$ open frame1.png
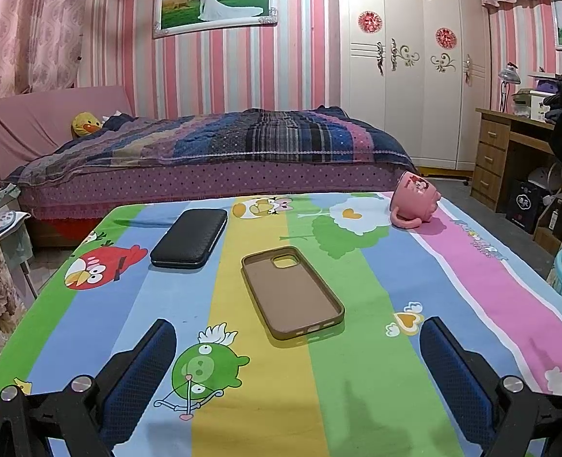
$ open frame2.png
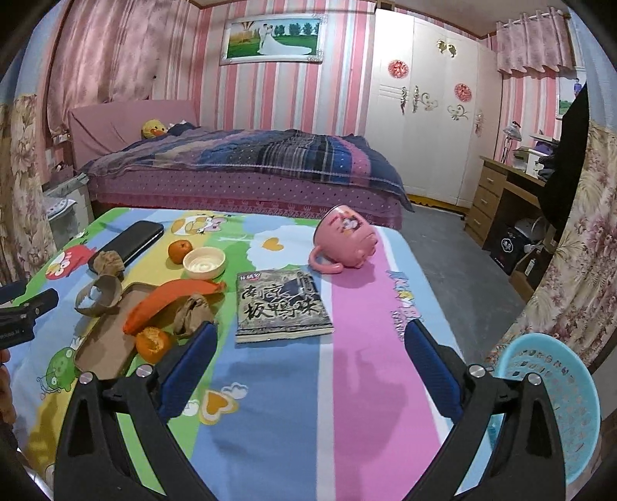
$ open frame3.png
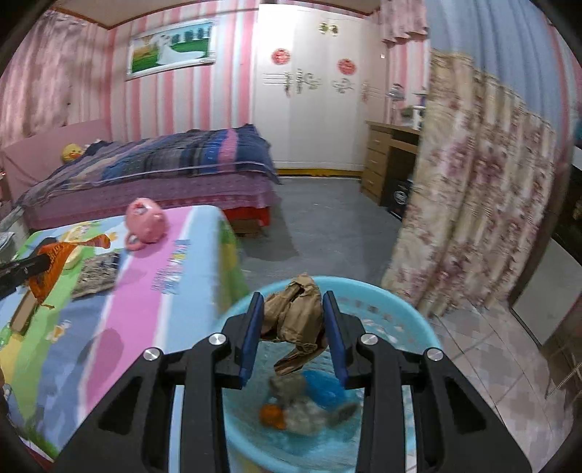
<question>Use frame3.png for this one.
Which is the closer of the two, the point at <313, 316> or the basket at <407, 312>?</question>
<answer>The point at <313, 316></answer>
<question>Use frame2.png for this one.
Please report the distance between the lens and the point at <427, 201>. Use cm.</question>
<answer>About 236.0 centimeters</answer>
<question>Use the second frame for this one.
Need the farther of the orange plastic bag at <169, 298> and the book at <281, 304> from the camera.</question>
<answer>The book</answer>
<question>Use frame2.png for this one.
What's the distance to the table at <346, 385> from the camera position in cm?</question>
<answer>About 19.0 centimeters</answer>
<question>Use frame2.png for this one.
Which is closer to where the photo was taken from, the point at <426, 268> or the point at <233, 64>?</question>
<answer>The point at <426, 268></answer>
